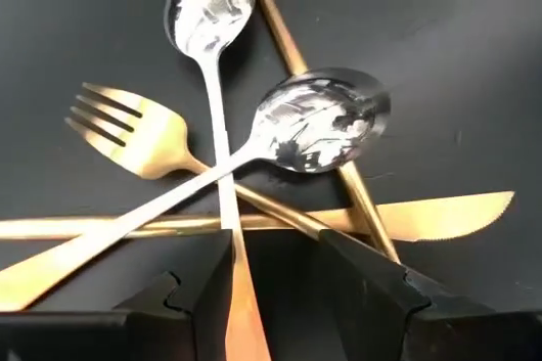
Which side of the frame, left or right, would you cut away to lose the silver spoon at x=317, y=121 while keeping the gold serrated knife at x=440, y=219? left
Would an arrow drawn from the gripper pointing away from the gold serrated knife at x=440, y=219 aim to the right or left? left
